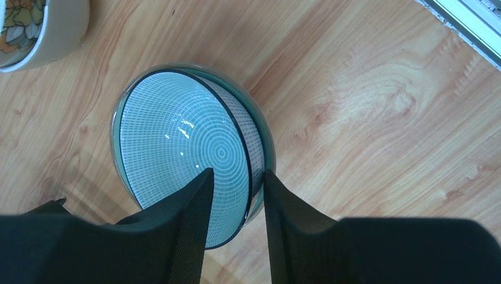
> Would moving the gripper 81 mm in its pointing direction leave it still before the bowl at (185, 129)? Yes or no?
No.
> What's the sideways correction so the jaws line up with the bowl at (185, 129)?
Left by 4 cm.
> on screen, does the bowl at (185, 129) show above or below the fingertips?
Above.
